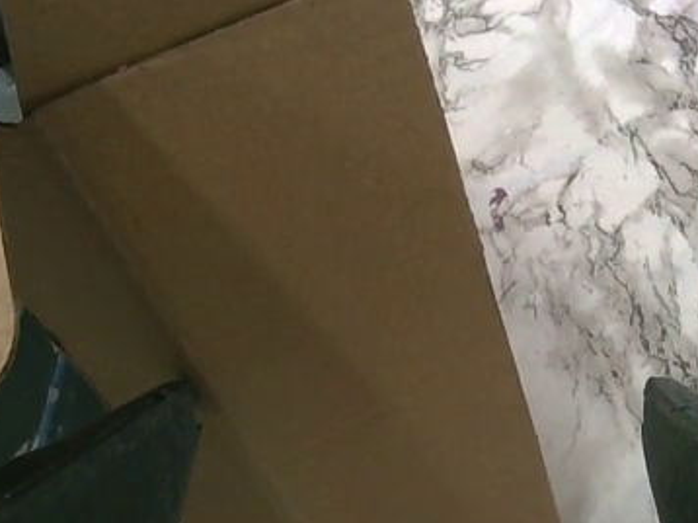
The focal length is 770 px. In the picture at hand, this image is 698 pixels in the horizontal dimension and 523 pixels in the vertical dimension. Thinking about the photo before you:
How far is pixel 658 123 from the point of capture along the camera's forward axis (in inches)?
11.81

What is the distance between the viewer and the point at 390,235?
15.2 cm

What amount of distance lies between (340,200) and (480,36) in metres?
0.298

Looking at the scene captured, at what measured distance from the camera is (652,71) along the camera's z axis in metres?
0.318

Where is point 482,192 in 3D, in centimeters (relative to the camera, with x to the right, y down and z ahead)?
(6.1, -3.1, 34.3)

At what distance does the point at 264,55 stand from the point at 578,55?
0.262 metres

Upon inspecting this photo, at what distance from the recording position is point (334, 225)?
0.147m

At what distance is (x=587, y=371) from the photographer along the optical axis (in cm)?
25.8

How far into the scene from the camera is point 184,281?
0.142m

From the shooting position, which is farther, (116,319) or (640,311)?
(640,311)

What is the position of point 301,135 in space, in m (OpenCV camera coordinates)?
(-0.008, -0.022, 0.138)

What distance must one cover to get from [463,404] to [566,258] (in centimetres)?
13.3

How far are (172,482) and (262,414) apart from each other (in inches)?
0.99

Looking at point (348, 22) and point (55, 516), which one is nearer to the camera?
point (55, 516)

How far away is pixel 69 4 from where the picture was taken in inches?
4.66

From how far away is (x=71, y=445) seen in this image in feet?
0.373

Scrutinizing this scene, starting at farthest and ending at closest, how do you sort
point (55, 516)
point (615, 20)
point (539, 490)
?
1. point (615, 20)
2. point (539, 490)
3. point (55, 516)

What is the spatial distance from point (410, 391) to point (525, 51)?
26.0 centimetres

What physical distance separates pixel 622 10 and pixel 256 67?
0.277 m

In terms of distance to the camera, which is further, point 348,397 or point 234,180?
point 348,397

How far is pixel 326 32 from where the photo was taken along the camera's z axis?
0.431 feet

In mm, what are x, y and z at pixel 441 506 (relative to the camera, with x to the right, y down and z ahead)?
(24, 62, 190)

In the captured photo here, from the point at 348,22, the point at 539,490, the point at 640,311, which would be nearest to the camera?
the point at 348,22
